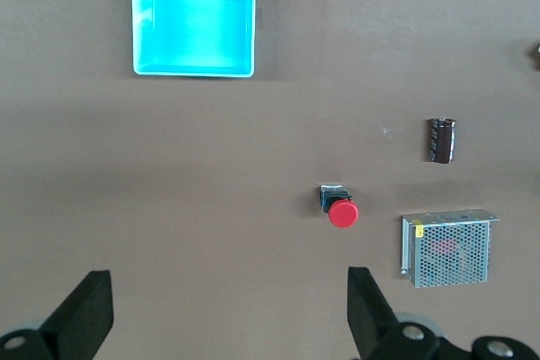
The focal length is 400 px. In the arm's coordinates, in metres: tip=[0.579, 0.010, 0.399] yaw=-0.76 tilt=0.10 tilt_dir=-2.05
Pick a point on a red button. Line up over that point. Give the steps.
Red button: pixel (342, 213)
Where the gripper would land: (241, 118)
Error right in the picture ~ 0.127 m
Error up in the picture ~ -0.115 m
Picture right, in the arm's axes = (cos(yaw), sin(yaw)) = (cos(-0.76), sin(-0.76)) = (0.725, -0.689)
Picture up, in the arm's axes = (-sin(yaw), cos(yaw)) = (0.689, 0.725)
Move = error right * picture right + error up * picture up = 0.127 * (0.725, -0.689) + (-0.115) * (0.689, 0.725) = (0.013, -0.171) m
New position = tip + move = (0.579, 0.010) + (0.013, -0.171) = (0.592, -0.161) m
Distance to move = sqrt(0.013**2 + (-0.171)**2) = 0.171 m
Lined up before moving (within 0.02 m)? 0.171 >= 0.02, so no
